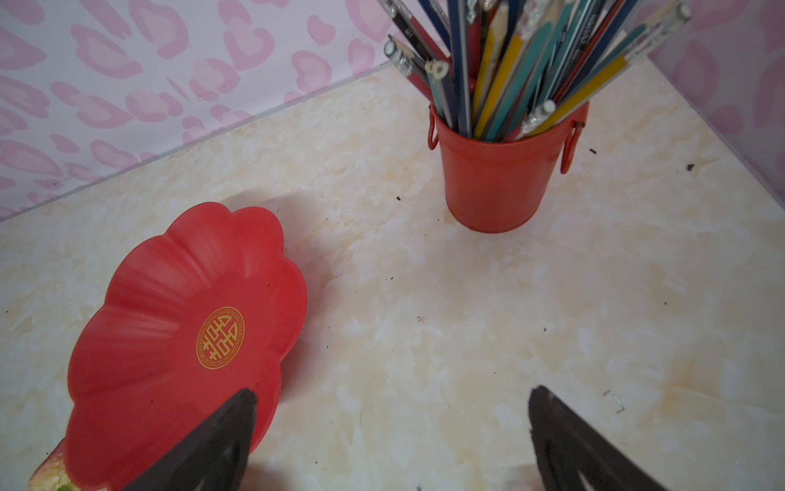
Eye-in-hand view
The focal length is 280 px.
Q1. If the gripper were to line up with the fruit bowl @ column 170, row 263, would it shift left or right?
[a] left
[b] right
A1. a

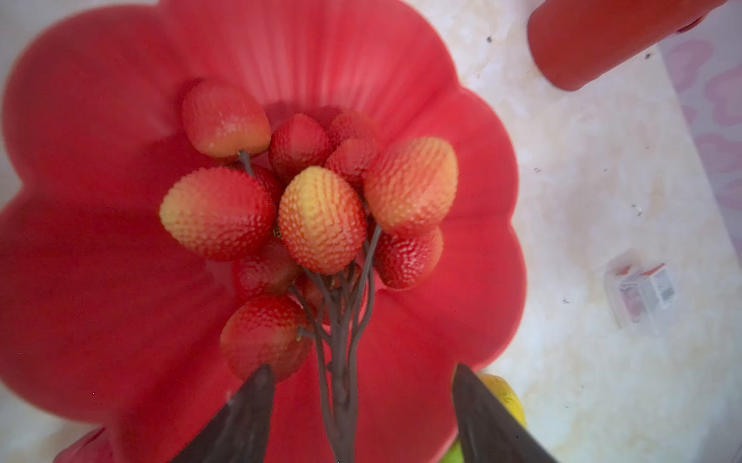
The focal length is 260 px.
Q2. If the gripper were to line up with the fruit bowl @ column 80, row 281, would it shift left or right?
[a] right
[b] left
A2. b

